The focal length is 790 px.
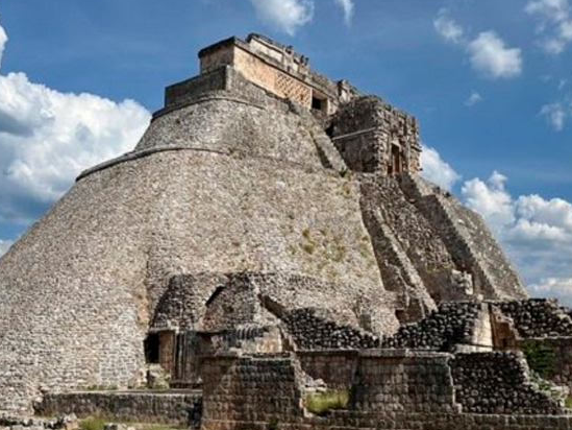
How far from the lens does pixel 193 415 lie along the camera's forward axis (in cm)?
1799

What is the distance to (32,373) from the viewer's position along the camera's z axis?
23424 millimetres

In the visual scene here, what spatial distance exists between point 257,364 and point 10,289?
14669 millimetres

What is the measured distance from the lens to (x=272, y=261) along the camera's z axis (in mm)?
29696

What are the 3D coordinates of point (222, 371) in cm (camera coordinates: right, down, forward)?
(-134, 329, 1657)

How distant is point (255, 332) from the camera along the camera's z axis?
914 inches

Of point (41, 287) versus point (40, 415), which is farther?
point (41, 287)

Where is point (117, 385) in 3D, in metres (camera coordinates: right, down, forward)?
(-5.14, 5.19, 23.98)

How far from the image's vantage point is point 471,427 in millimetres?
13187

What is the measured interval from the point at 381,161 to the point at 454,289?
37.7ft

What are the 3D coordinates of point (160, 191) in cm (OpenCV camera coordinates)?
(-497, -93, 3141)

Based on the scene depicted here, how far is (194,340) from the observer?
2490 cm

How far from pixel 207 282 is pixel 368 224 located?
10.6 meters

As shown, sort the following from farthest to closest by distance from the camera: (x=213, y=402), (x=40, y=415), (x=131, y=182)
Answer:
(x=131, y=182) → (x=40, y=415) → (x=213, y=402)

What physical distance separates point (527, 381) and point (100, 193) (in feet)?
76.3

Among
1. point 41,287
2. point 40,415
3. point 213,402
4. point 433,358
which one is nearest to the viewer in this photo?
point 433,358

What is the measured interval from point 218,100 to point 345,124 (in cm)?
776

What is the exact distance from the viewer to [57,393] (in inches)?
874

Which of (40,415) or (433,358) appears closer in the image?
(433,358)

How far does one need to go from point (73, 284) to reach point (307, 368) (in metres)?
10.5

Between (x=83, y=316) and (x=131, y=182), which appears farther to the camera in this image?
(x=131, y=182)

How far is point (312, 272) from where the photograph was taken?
30.1 metres

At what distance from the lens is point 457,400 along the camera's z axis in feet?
45.9
